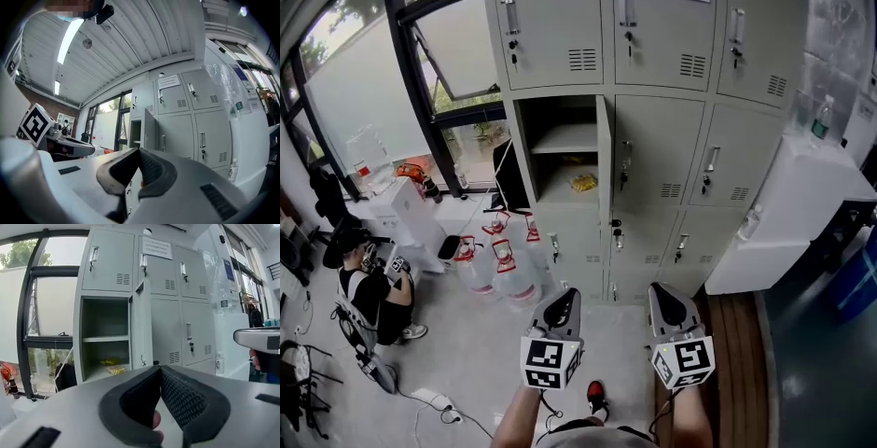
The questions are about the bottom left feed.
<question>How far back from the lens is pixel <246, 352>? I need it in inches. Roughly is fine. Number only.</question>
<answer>29</answer>
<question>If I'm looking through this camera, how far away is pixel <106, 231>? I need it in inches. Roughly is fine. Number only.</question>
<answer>18</answer>
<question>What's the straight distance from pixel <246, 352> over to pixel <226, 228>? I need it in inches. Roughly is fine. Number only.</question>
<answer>180</answer>
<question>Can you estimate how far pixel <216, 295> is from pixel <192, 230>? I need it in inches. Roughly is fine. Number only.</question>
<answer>51</answer>
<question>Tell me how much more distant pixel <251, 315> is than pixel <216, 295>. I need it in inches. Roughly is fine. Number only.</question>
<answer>43</answer>
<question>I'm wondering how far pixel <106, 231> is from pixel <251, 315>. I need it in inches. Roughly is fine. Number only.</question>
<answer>130</answer>
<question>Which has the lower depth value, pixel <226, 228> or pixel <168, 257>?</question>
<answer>pixel <168, 257></answer>
